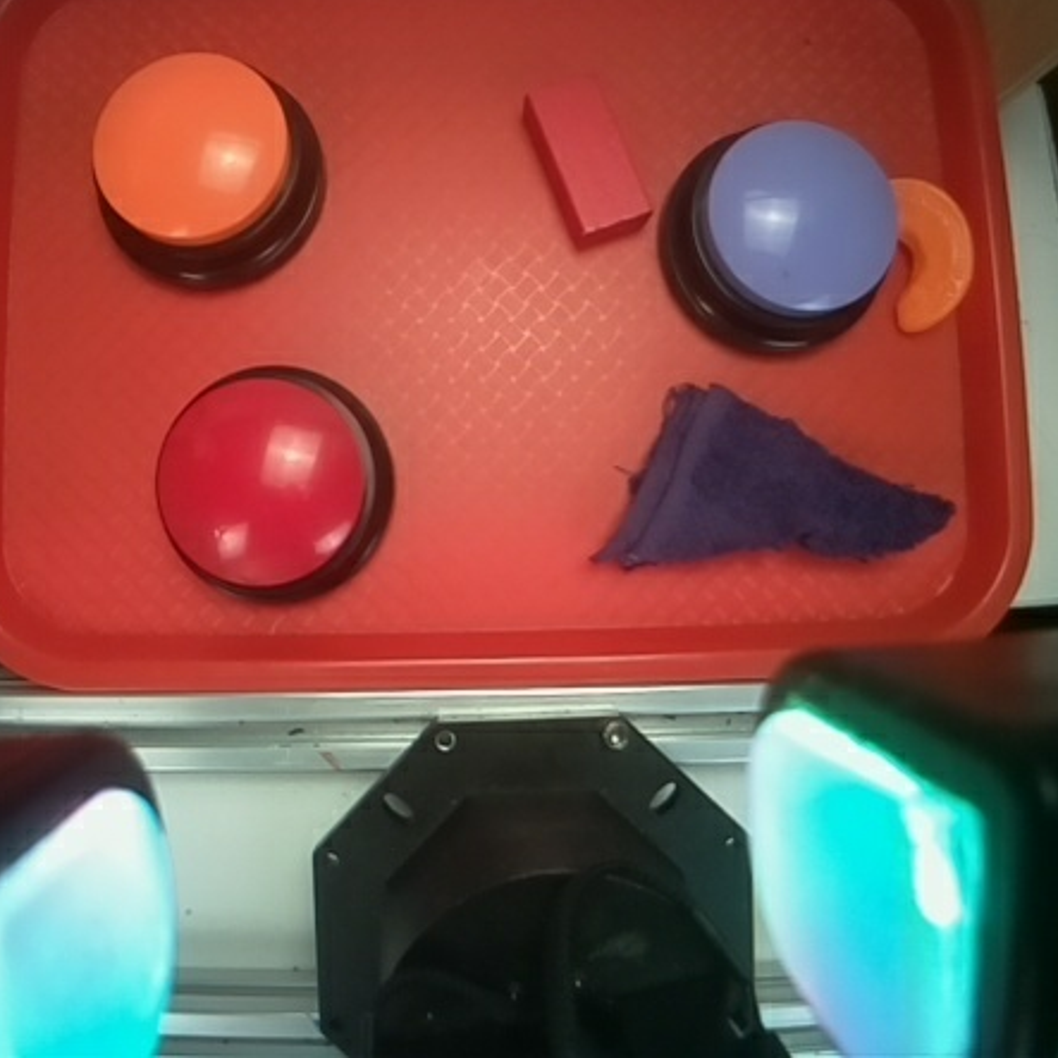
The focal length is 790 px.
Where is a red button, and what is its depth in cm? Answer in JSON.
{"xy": [273, 474], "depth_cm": 25.9}
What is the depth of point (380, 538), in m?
0.286
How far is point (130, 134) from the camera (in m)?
0.270
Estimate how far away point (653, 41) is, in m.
0.310
